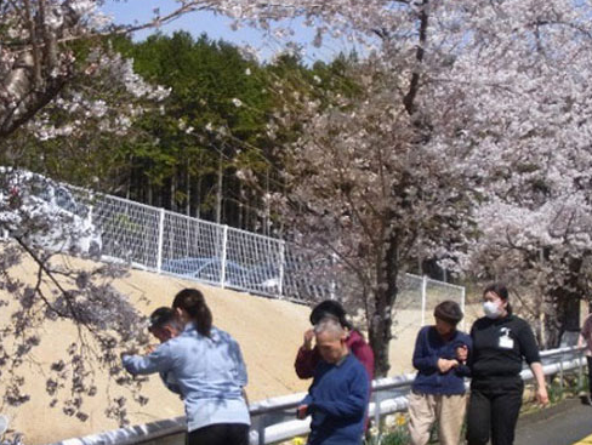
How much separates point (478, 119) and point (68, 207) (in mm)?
5372

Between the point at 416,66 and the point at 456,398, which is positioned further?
the point at 416,66

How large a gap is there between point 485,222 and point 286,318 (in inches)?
403

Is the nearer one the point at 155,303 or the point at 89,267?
the point at 89,267

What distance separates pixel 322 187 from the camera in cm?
1476

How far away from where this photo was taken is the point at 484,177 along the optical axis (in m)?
15.1

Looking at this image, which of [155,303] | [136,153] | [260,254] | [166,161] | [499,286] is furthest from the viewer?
[166,161]

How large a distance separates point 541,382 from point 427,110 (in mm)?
4739

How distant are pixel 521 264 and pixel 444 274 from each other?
15.3 m

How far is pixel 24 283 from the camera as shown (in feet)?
34.2

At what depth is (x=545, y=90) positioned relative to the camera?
18292 mm

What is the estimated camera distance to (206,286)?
88.2 ft

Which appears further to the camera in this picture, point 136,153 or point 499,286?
point 136,153

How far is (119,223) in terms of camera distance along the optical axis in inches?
897

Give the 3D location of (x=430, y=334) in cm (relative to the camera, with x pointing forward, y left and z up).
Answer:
(1000, -108, -90)

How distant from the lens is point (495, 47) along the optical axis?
570 inches

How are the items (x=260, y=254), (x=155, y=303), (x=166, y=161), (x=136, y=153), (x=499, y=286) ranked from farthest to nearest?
(x=166, y=161) > (x=260, y=254) > (x=155, y=303) > (x=136, y=153) > (x=499, y=286)

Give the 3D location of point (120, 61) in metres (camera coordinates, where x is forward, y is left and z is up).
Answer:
(9.13, 1.29, 1.19)

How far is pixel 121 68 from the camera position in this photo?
9.04m

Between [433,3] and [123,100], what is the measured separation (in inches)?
179

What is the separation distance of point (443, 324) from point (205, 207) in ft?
95.7

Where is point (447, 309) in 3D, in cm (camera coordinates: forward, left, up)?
(965, -118, -68)

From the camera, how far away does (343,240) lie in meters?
14.9
